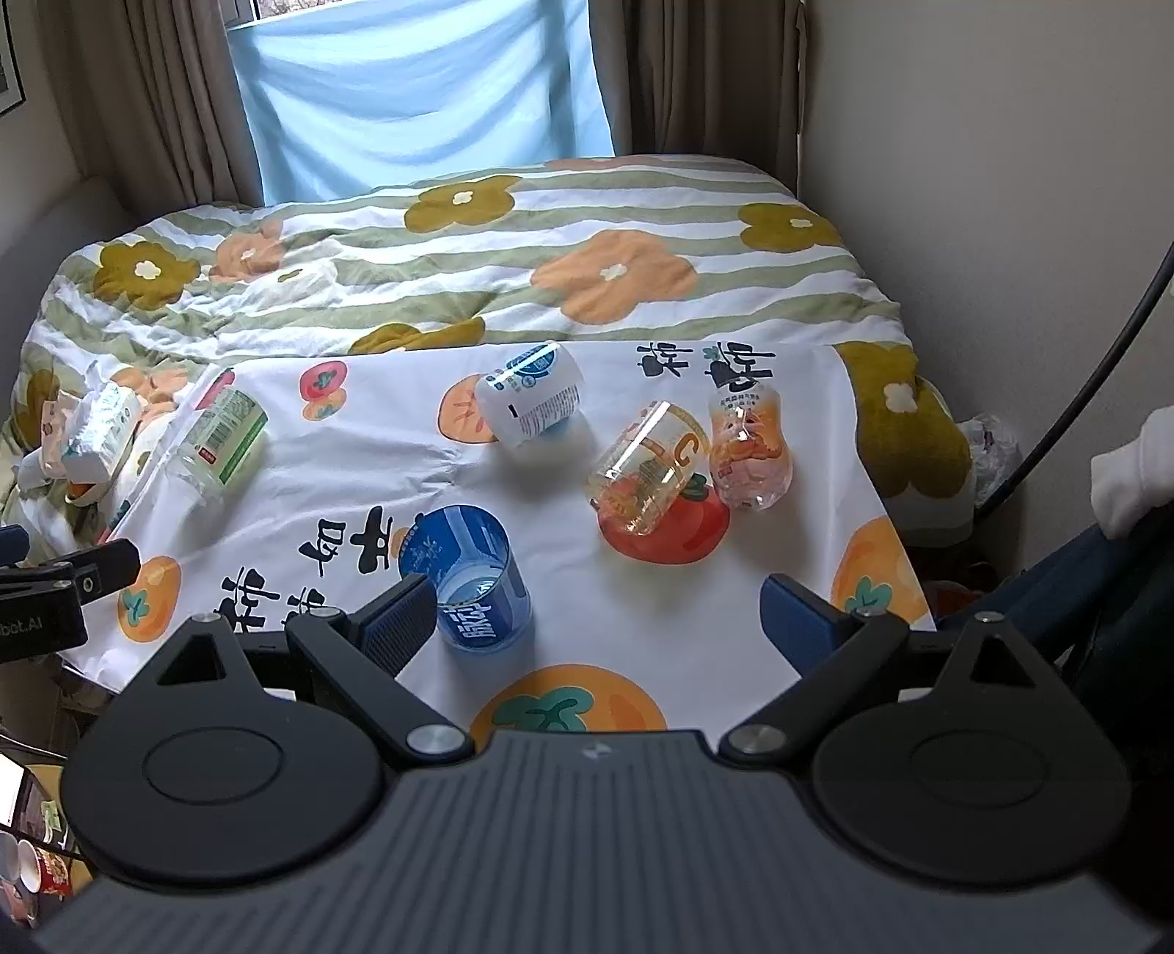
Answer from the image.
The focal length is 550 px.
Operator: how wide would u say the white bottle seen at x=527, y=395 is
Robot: Approx. 8.4cm.
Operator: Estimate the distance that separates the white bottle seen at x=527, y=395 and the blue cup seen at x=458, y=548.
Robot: Approx. 13.6cm.
